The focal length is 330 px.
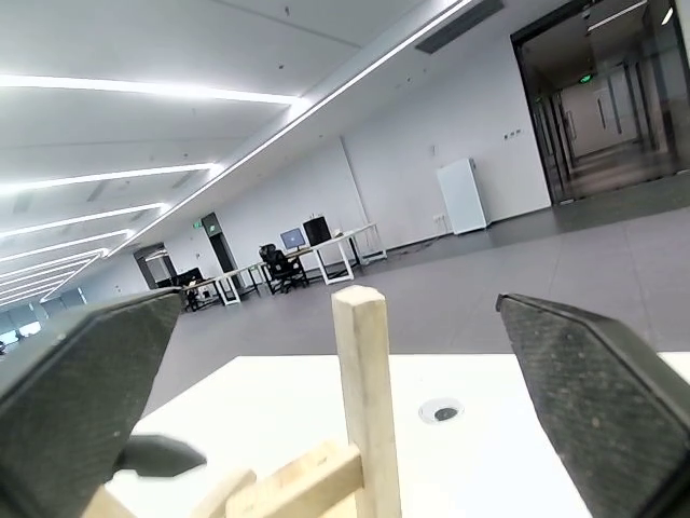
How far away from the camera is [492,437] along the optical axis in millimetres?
345

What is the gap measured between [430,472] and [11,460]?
35.8cm

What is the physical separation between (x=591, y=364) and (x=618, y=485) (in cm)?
2.0

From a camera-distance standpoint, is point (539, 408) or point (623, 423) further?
point (539, 408)

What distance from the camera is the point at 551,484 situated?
27.6 cm

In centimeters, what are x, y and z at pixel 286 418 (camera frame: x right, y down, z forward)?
(-9.3, 22.7, 52.9)

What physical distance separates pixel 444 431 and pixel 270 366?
50.1 centimetres

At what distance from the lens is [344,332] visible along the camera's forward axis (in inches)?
5.00

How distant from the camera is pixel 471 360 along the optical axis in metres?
0.500

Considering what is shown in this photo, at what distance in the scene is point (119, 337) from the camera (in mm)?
68

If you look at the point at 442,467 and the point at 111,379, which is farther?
the point at 442,467

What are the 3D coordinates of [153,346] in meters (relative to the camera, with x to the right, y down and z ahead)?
(-0.047, 0.017, 0.080)

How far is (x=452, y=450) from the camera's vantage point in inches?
13.68

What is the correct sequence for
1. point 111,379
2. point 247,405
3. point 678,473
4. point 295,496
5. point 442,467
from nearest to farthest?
point 678,473 → point 111,379 → point 295,496 → point 442,467 → point 247,405

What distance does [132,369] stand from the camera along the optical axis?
0.237ft

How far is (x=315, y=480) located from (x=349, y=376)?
0.169 ft

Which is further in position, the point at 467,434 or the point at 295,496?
the point at 467,434

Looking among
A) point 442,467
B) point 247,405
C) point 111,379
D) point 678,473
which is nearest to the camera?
point 678,473

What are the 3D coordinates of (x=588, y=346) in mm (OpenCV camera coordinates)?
(45, 13, 61)

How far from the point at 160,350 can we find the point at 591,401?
9.6 centimetres

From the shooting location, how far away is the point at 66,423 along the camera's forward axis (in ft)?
0.180

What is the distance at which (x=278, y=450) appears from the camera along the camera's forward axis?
45.2cm

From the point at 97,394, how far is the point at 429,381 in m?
0.479
